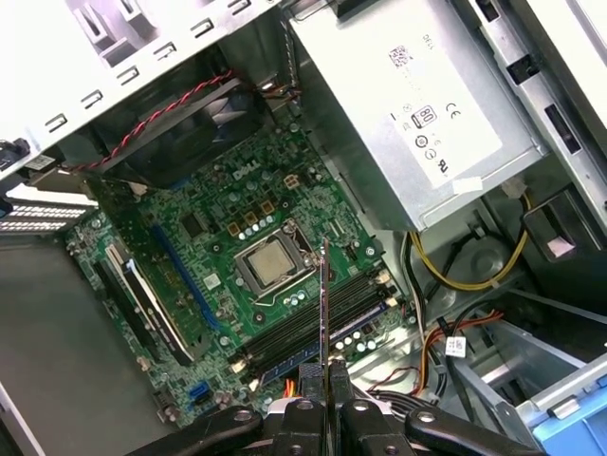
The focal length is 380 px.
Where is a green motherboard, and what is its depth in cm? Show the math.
Position in the image: (218, 251)
Edge pixels: (117, 327), (346, 200)
Size in the image = sqrt((346 - 117)^2 + (327 - 200)^2) = 262 px
Real size: about 24.3 cm
Distance = focal length * real size / size in the image = 380 * 24.3 / 262 = 35.2 cm
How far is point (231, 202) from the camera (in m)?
0.344
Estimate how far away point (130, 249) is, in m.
0.278
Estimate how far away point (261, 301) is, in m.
0.344
